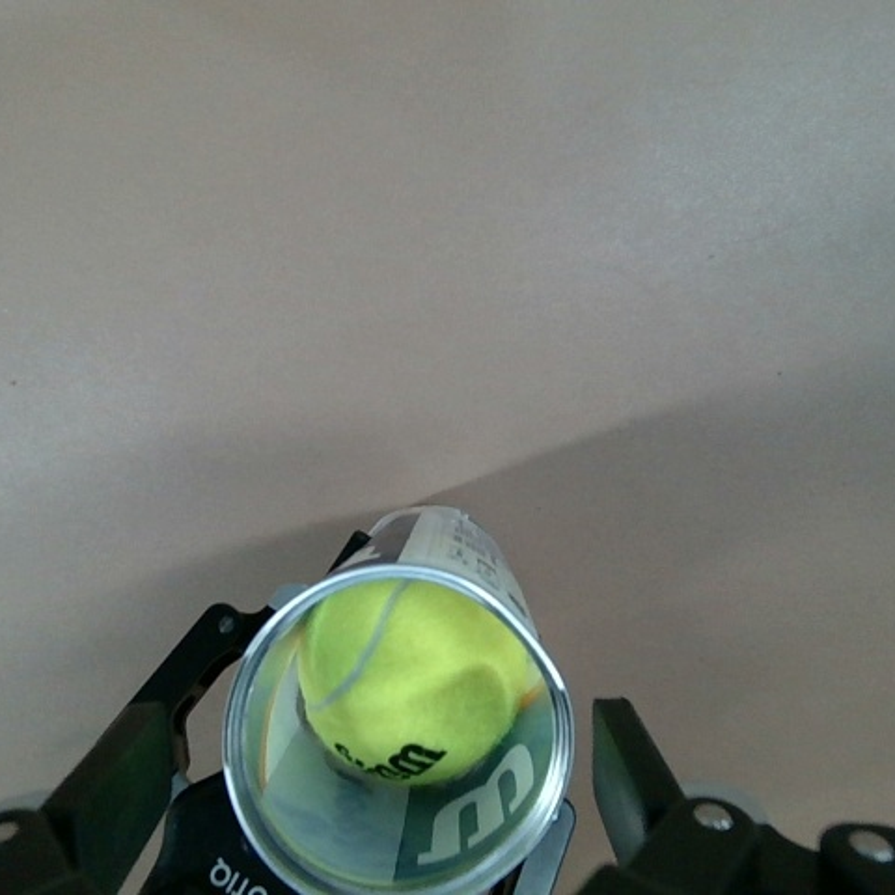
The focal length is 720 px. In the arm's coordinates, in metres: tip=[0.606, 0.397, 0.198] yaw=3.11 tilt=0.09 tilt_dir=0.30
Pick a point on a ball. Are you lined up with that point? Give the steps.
Ball: pixel (414, 679)
Where the gripper would land: (394, 666)
Gap right in the image ≈ 0.006 m
Gap up in the image ≈ -0.004 m
Image right, in the arm's axes = (cos(yaw), sin(yaw)) = (cos(3.11), sin(3.11)) = (-1.000, 0.032)
Image up, in the arm's axes = (-sin(yaw), cos(yaw)) = (-0.032, -1.000)
Move = gap right · image right + gap up · image up = 0.006 · (-1.000, 0.032) + (-0.004) · (-0.032, -1.000) = (-0.006, 0.004) m
Goal = tip + move = (0.606, 0.397) + (-0.006, 0.004) = (0.600, 0.401) m
Length of the move = √((-0.006)² + 0.004²) = 0.007 m
Lined up (within 0.02 m)? 0.007 < 0.02, so yes
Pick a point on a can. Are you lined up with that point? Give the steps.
Can: pixel (332, 830)
Where the gripper would land: (394, 666)
Gap right in the image ≈ -0.016 m
Gap up in the image ≈ -0.043 m
Image right, in the arm's axes = (cos(yaw), sin(yaw)) = (cos(3.11), sin(3.11)) = (-1.000, 0.032)
Image up, in the arm's axes = (-sin(yaw), cos(yaw)) = (-0.032, -1.000)
Move = gap right · image right + gap up · image up = -0.016 · (-1.000, 0.032) + (-0.043) · (-0.032, -1.000) = (0.017, 0.042) m
Goal = tip + move = (0.606, 0.397) + (0.017, 0.042) = (0.623, 0.439) m
Length of the move = √(0.017² + 0.042²) = 0.045 m
Lined up (within 0.02 m)? 0.045 ≥ 0.02, so no
